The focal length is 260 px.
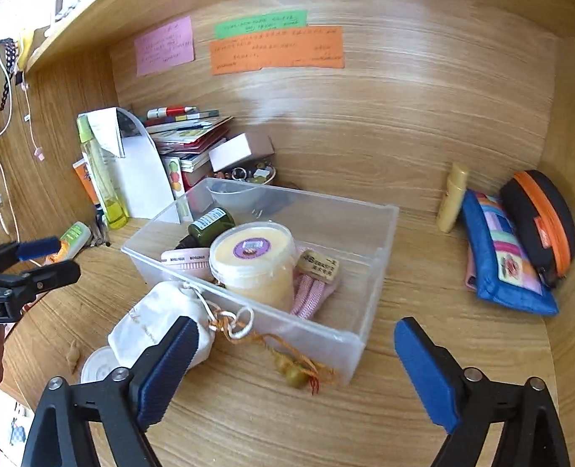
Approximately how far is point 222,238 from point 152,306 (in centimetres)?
8.6

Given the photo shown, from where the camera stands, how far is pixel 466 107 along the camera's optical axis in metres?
0.260

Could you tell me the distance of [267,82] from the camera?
343mm

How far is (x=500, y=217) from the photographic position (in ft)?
0.801

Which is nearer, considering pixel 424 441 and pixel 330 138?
pixel 424 441

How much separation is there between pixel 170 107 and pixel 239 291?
371mm

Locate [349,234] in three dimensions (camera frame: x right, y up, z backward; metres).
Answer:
(0.072, 0.000, -0.297)

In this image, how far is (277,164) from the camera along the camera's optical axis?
0.421 m

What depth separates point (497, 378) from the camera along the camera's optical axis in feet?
0.519

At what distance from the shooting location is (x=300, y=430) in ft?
0.523

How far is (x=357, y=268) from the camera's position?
0.961 feet

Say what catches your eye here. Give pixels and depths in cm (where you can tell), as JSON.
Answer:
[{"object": "dark green bottle", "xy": [211, 224], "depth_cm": 31.7}, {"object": "clear plastic bin", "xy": [366, 241]}, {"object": "white drawstring bag", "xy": [161, 320], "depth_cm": 18.2}, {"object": "orange tassel charm", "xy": [295, 367], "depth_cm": 19.2}, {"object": "pink strap", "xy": [312, 291], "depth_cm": 23.8}, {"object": "yellow tube", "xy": [452, 197], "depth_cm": 29.7}]

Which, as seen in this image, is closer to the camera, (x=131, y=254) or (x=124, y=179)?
(x=131, y=254)

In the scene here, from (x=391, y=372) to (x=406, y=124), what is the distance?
0.312 metres

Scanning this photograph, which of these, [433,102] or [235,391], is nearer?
[235,391]

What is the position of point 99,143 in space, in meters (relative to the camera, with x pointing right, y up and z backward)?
(-0.311, 0.154, -0.327)

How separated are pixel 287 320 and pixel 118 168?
410 mm

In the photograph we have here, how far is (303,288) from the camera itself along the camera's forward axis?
0.792 feet
